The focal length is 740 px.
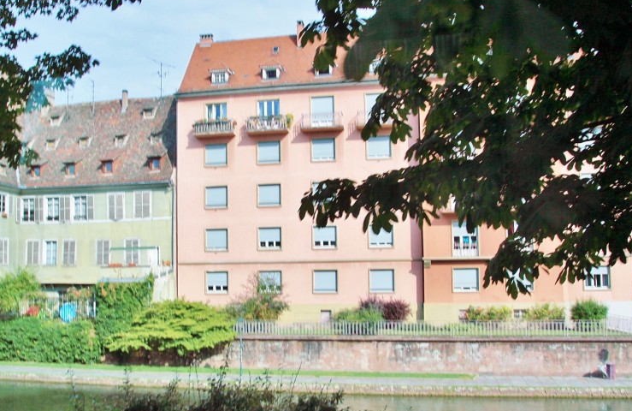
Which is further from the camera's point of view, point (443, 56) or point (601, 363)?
point (601, 363)

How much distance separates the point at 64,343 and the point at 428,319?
1536 centimetres

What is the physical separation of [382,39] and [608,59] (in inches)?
146

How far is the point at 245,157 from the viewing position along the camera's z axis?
34836mm

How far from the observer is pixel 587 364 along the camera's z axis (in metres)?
26.7

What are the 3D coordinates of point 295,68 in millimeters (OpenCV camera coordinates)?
(-982, -6433, 35222)

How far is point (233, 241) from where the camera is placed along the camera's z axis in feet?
114

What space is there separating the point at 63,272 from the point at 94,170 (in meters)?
5.35

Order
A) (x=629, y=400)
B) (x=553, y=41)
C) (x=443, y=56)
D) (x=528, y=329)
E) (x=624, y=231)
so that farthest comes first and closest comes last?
(x=528, y=329) > (x=629, y=400) > (x=624, y=231) > (x=443, y=56) > (x=553, y=41)

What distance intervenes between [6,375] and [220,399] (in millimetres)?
22628

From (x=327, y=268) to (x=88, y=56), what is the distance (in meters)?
25.5

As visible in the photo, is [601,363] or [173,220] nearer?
[601,363]

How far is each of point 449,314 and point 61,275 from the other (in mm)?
18943

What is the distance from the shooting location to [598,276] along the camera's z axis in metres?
32.7

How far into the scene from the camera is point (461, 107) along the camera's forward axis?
7.50 m

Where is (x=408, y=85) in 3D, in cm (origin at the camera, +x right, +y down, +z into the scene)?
(89, -117, 731)

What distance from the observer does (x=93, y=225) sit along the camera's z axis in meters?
36.4

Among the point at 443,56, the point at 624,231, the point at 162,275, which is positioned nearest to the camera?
the point at 443,56

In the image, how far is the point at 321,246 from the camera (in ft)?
112

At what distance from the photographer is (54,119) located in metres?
40.7

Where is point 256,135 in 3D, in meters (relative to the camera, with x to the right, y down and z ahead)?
(-2.76, -3.25, 34.61)

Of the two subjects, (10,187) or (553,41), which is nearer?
(553,41)

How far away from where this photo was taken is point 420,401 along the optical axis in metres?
22.8
